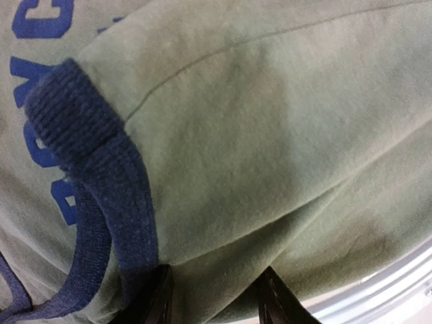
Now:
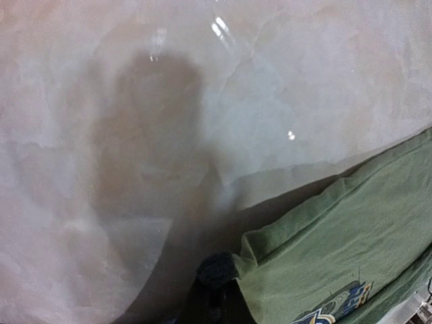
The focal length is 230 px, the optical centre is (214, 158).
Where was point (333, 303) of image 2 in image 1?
out of view
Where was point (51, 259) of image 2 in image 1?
out of view
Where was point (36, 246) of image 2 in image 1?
out of view
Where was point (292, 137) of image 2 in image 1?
out of view
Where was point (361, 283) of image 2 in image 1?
out of view
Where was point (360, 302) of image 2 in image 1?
out of view
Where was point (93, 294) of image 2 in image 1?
out of view
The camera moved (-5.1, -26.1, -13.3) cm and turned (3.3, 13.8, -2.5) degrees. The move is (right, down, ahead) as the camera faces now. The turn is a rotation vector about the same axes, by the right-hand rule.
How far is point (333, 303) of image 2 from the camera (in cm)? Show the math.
Match in image 1: out of view, so can't triangulate
Depth by eye ≈ 18.4 cm
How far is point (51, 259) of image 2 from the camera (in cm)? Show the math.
Match in image 1: out of view, so can't triangulate
Depth by eye ≈ 10.4 cm
